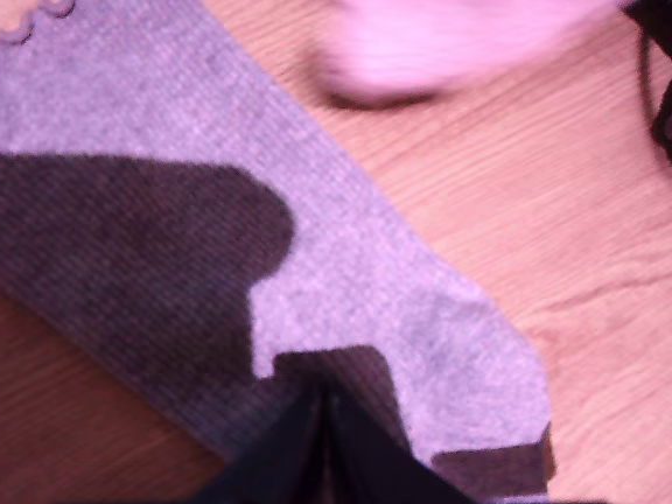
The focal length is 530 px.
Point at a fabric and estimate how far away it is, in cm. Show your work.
Position in the image: (128, 175)
Opposite edges: (141, 393), (364, 174)
Apparent size = sqrt((364 - 141)^2 + (393 - 174)^2) = 313 px
Real size ≈ 8.1 cm
Depth = focal length * real size / apparent size = 530 * 8.1 / 313 = 13.7 cm
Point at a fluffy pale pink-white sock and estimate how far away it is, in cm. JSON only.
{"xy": [385, 49], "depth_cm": 15.6}
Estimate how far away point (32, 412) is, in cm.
12.0
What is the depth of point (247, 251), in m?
0.135
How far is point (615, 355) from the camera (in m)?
0.158
